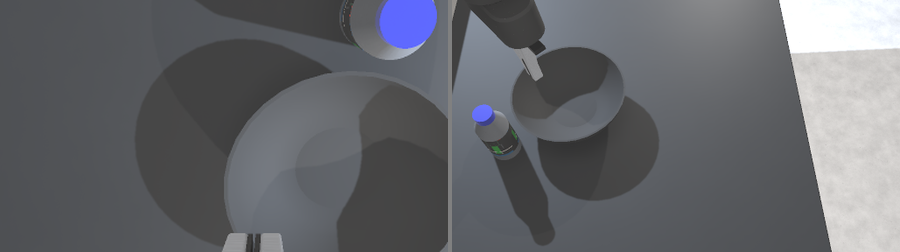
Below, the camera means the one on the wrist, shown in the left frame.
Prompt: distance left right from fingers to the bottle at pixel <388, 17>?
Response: 6.7 cm to the right

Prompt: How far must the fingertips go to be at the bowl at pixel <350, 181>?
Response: 22.8 cm

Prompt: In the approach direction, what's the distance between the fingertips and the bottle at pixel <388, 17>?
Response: 9.8 cm

